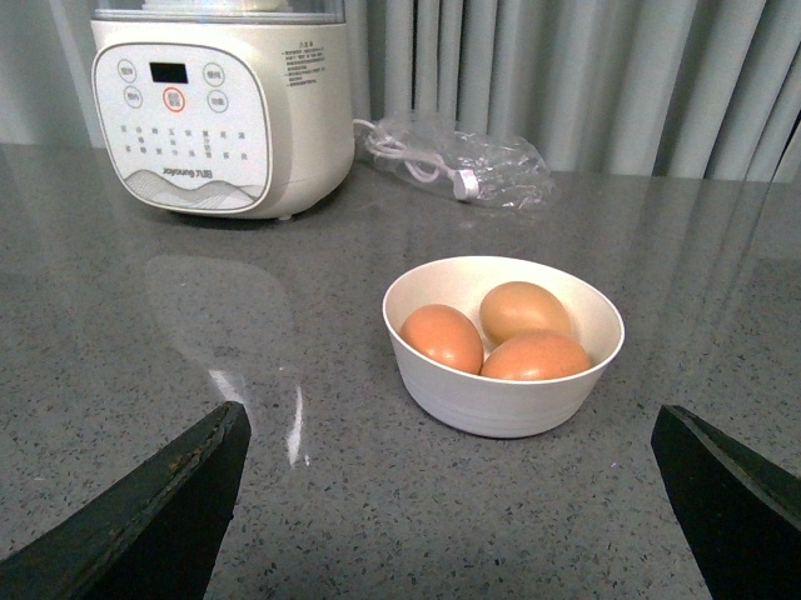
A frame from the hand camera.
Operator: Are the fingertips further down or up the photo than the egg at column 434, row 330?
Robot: Down
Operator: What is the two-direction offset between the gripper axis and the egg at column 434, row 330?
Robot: Right 8 mm, down 64 mm
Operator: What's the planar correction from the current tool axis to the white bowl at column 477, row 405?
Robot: Right 25 mm, down 76 mm
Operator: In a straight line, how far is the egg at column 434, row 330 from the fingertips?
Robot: Approximately 147 mm
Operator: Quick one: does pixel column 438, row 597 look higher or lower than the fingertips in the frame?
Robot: Lower
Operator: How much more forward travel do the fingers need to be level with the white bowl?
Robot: Approximately 90 mm
